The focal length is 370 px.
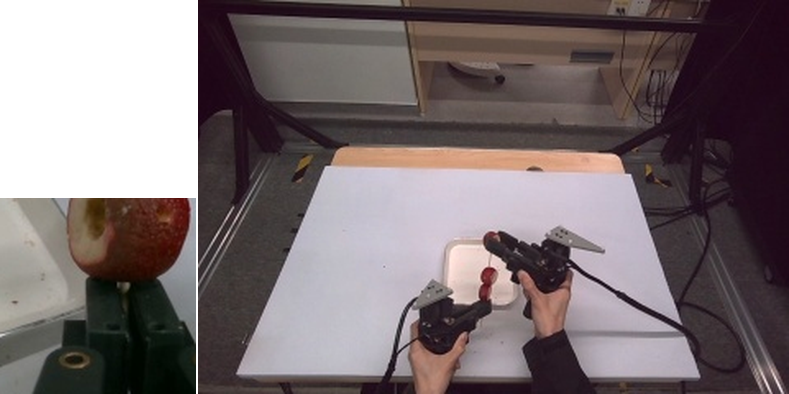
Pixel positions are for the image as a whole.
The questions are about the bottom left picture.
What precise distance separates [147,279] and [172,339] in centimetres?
2.2

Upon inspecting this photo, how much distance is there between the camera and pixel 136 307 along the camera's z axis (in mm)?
84

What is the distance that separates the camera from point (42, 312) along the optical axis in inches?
6.75

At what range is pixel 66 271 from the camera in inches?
7.58

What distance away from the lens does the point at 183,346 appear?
0.249ft

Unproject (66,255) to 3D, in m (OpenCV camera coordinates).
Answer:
(-0.017, -0.021, 0.194)

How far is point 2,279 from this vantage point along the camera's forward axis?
0.168 meters

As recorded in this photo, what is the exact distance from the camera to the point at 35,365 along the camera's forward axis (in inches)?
6.14

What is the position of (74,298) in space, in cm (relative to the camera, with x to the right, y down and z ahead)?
(-1.2, 0.1, 18.4)

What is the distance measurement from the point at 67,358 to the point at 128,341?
0.53 inches

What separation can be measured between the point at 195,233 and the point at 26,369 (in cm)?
21.9

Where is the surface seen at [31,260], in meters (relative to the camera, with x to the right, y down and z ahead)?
(-0.034, -0.018, 0.187)

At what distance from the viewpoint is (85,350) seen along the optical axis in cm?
7.3

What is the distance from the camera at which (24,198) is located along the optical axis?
0.206 metres

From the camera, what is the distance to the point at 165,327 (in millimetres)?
77
